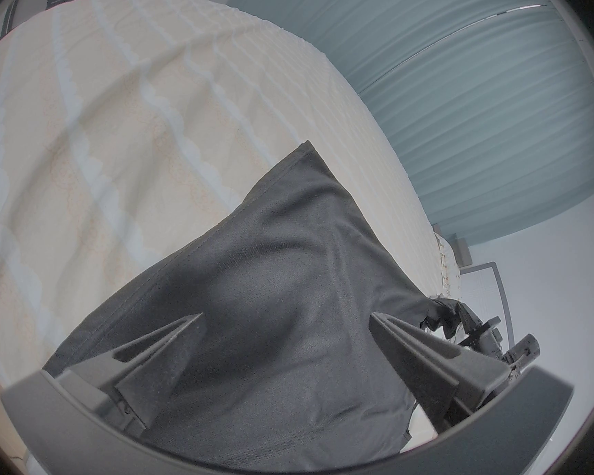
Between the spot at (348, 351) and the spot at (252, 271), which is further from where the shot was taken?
the spot at (348, 351)
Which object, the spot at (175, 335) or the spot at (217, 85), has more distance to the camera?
the spot at (217, 85)
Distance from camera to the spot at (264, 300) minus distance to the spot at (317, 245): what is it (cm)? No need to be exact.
-5 cm
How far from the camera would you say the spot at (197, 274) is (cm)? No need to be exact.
10 cm
